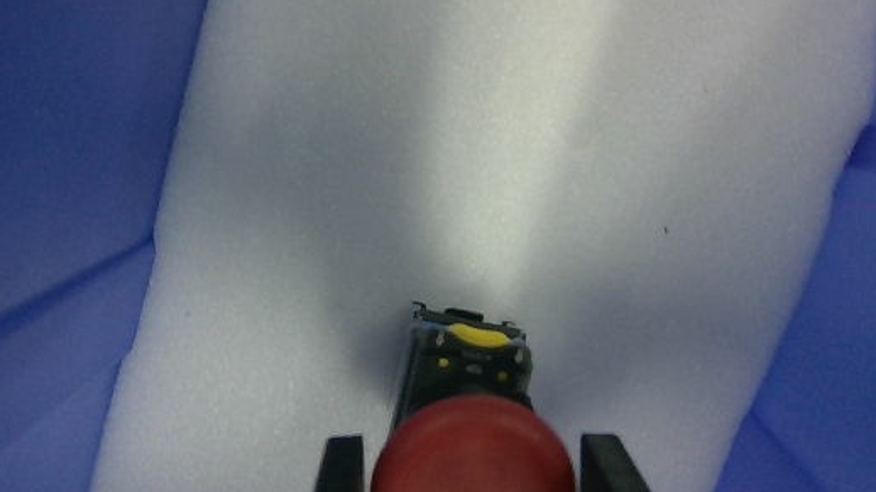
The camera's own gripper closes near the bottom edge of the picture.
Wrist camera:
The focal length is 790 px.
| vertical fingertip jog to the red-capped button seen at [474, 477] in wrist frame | 8 mm up. |
